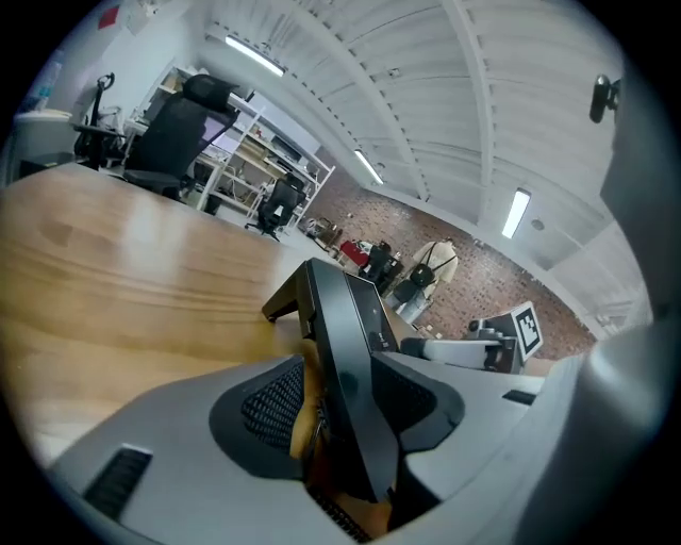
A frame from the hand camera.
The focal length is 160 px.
Between the surface at column 400, row 299 and the surface at column 386, row 277, the object deeper in the scene is the surface at column 386, row 277.
The camera sees the surface at column 204, row 176 at a depth of 1.96 m.
From where the picture was taken, the surface at column 367, row 269 is about 2.96 m away.
